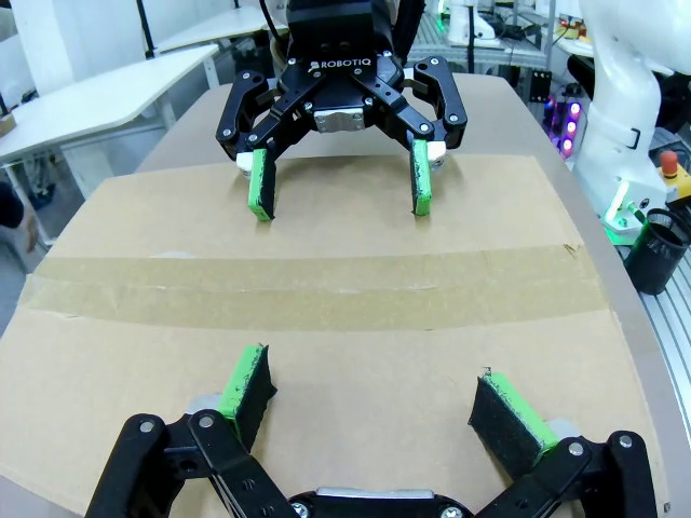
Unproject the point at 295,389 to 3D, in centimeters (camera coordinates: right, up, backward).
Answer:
(-2.0, -5.0, -15.1)

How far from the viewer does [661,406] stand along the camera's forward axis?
0.21 m

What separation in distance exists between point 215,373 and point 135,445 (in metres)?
0.08

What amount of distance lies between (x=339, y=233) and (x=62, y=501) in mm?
195

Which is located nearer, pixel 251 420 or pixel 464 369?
pixel 251 420

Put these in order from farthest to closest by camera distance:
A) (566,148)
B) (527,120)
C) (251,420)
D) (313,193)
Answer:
(566,148) → (527,120) → (313,193) → (251,420)

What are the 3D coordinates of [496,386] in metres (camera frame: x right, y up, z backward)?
(0.048, -0.039, -0.115)

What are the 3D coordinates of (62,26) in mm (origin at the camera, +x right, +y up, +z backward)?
(-1193, 999, -1105)

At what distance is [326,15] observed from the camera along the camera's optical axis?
0.19 metres

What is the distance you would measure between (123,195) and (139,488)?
0.833ft

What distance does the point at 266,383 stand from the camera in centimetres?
13.1

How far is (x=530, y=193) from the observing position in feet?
0.74

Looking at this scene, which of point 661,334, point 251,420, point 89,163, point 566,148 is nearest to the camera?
point 251,420

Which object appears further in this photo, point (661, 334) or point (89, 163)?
point (89, 163)

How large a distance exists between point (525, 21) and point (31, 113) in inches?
89.31

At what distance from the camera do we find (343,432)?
0.451ft

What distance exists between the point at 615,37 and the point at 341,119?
18.65 inches

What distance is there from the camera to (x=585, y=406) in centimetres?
13.0

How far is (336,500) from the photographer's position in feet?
0.25

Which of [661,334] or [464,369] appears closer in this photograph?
[464,369]

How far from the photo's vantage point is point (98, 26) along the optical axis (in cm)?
131.0

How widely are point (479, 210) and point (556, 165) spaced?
307 mm

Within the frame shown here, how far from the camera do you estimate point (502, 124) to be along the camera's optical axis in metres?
0.52
